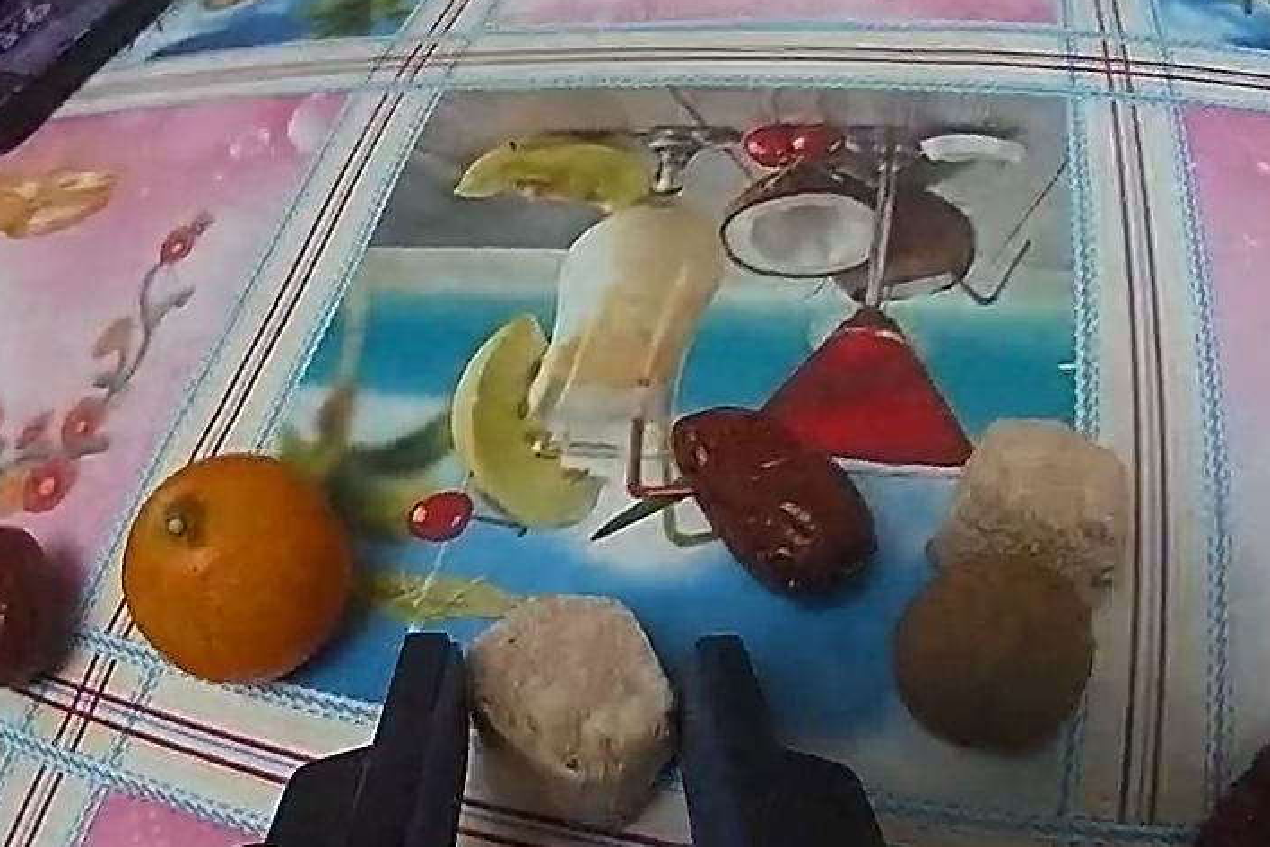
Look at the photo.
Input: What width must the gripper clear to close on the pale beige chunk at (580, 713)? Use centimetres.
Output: 2.1 centimetres.
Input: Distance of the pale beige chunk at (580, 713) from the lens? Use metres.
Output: 0.119 metres.
